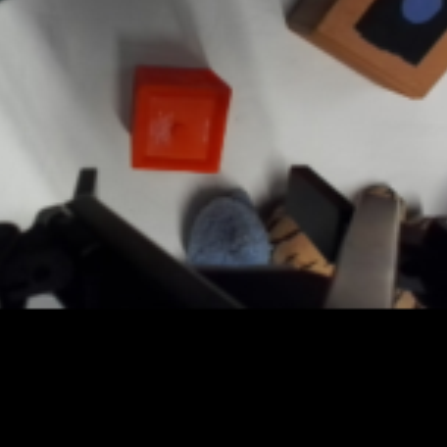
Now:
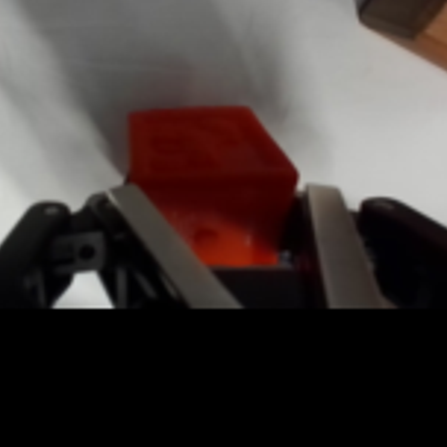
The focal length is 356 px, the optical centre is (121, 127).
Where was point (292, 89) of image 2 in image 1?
[244, 71]
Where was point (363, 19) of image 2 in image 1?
[289, 25]
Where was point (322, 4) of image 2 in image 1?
[262, 13]
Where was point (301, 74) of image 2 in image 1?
[249, 60]
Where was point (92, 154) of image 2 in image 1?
[103, 110]
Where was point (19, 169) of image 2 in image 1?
[48, 119]
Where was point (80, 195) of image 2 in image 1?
[91, 143]
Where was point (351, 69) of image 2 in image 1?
[282, 58]
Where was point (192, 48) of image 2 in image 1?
[177, 37]
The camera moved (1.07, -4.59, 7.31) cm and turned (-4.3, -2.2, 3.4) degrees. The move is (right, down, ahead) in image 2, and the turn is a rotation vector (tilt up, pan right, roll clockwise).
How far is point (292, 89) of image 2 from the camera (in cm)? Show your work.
Match in image 1: (244, 71)
Lens distortion: small
With the camera's turn undone = (244, 71) rotated by (4.3, 2.2, -3.4) degrees = (257, 34)
Parallax in y = 34 − 89 = -55 px
Pixels from centre = 34 − 127 = -93 px
Depth = (focal length × move down − pixels from centre × move ahead) / parallax = (356 × (-4.59) − (-93) × 7.31) / (-55) = (-1634.04 − (-679.83)) / (-55) = -954.21 / (-55) = 17.3 cm
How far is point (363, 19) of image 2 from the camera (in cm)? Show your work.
Match in image 1: (289, 25)
Lens distortion: small
With the camera's turn undone = (289, 25) rotated by (4.3, 2.2, -3.4) degrees = (303, -18)
Parallax in x = 303 − 363 = -60 px
Pixels from centre = 303 − 121 = 182 px
Depth = (focal length × move right − pixels from centre × move ahead) / parallax = (356 × 1.07 − 182 × 7.31) / (-60) = (380.92 − 1330.42) / (-60) = -949.5 / (-60) = 15.8 cm
